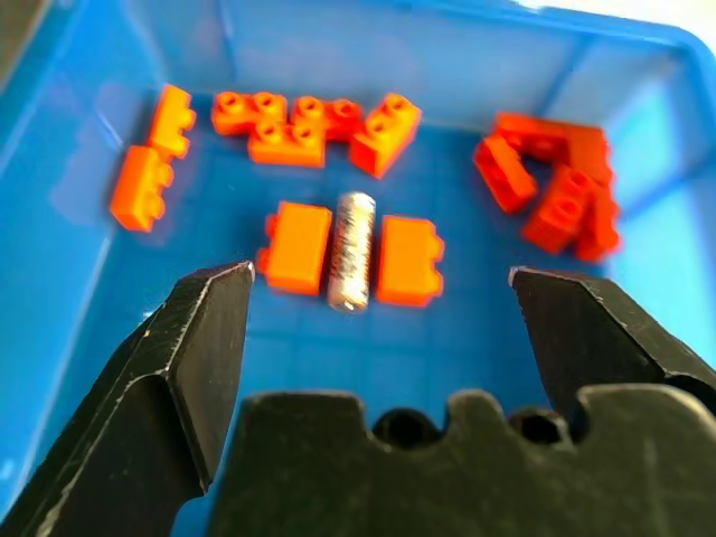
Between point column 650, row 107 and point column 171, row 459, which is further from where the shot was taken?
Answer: point column 650, row 107
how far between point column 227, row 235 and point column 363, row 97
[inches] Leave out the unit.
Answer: 3.6
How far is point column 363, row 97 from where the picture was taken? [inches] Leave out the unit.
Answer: 8.2
